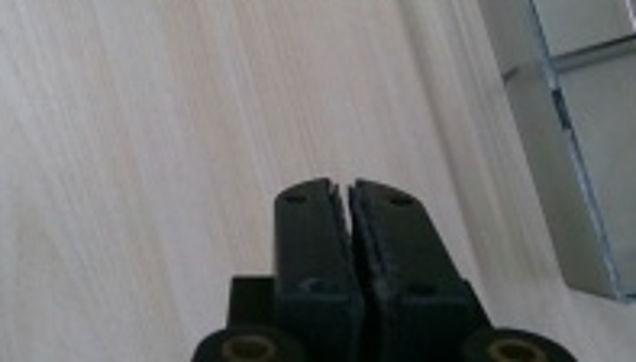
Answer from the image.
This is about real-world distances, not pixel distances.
The direct distance between point [163, 224] and point [4, 266] works out to 5 centimeters.
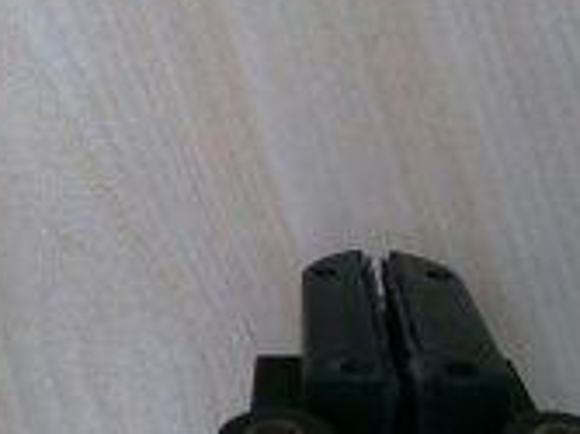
The direct distance between point [241, 383] and point [456, 310] works out to 5 centimeters.
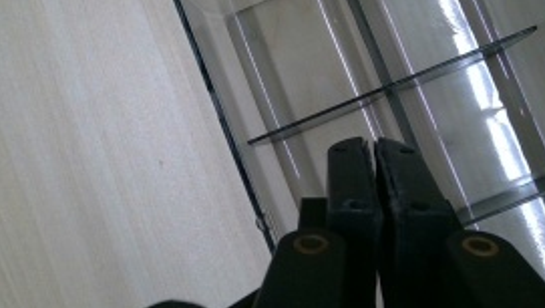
The direct distance between point [7, 196] and point [232, 234] works out to 11 centimeters.
